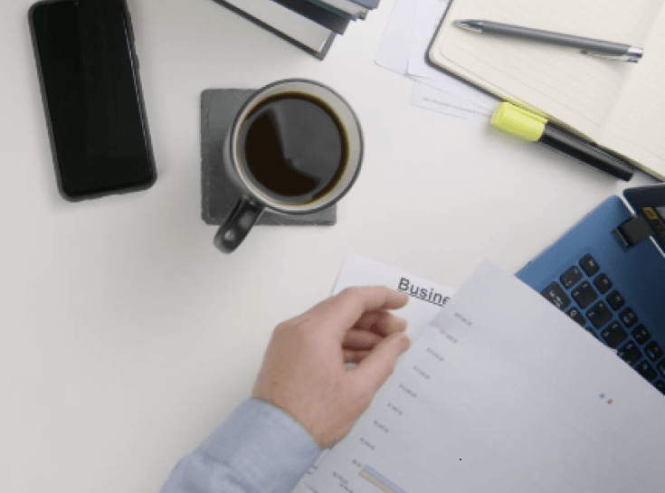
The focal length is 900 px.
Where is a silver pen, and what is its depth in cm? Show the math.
Pixel: (556, 40)
Edge pixels: (453, 22), (641, 54)
Span in the image = √((641 − 453)² + (54 − 22)²) = 191 px
Actual span ≈ 14.2 cm
Depth = focal length × actual span / span in the image = 900 × 14.2 / 191 = 66.9 cm
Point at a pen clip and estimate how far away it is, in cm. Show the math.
Pixel: (614, 57)
Edge pixels: (580, 52), (639, 60)
Span in the image = √((639 − 580)² + (60 − 52)²) = 60 px
Actual span ≈ 4.4 cm
Depth = focal length × actual span / span in the image = 900 × 4.4 / 60 = 66.0 cm
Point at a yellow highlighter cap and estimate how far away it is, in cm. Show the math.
Pixel: (518, 121)
Edge pixels: (494, 112), (542, 130)
Span in the image = √((542 − 494)² + (130 − 112)²) = 51 px
Actual span ≈ 3.8 cm
Depth = focal length × actual span / span in the image = 900 × 3.8 / 51 = 67.1 cm
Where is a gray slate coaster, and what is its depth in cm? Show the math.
Pixel: (215, 172)
Edge pixels: (201, 94), (270, 224)
Span in the image = √((270 − 201)² + (224 − 94)²) = 147 px
Actual span ≈ 10.7 cm
Depth = focal length × actual span / span in the image = 900 × 10.7 / 147 = 65.5 cm
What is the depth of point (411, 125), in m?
0.677
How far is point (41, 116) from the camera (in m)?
0.649
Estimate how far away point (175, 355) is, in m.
0.660
